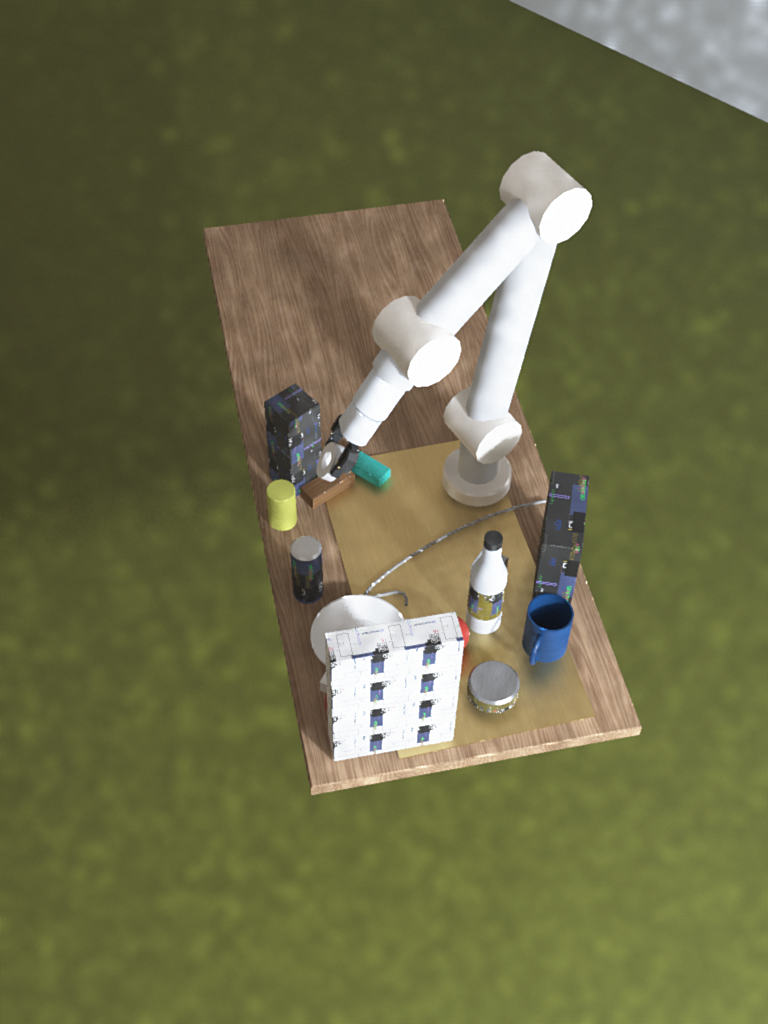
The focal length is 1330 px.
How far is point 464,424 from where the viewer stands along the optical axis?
91.78 inches

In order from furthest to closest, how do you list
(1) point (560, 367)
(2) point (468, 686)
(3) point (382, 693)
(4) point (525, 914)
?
(1) point (560, 367) > (4) point (525, 914) > (2) point (468, 686) > (3) point (382, 693)

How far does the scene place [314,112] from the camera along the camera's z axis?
15.367 ft

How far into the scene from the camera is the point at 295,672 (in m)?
2.224

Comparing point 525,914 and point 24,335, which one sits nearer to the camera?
point 525,914

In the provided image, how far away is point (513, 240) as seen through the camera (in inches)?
78.78

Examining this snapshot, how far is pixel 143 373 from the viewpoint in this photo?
3.868m

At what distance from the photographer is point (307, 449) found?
2385 millimetres

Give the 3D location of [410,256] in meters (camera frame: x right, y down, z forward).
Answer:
(0.058, -0.556, 2.890)

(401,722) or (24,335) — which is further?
(24,335)

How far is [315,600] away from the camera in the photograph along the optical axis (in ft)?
7.558

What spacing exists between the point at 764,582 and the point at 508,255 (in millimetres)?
1724

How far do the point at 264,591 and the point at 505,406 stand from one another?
1267mm

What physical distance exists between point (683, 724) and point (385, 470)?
115.0 centimetres

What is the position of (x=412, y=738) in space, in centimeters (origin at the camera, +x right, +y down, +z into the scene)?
(4.5, 36.0, 211.3)

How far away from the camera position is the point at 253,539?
3.492 meters

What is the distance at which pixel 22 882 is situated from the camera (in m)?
2.894

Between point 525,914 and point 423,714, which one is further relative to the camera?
point 525,914

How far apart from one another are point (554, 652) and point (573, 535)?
21.5cm

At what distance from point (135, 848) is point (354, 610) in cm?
100.9

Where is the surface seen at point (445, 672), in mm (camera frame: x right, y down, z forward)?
(92, 239, 1976)

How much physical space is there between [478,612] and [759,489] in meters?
1.658

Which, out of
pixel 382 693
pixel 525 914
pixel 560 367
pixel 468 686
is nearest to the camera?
pixel 382 693
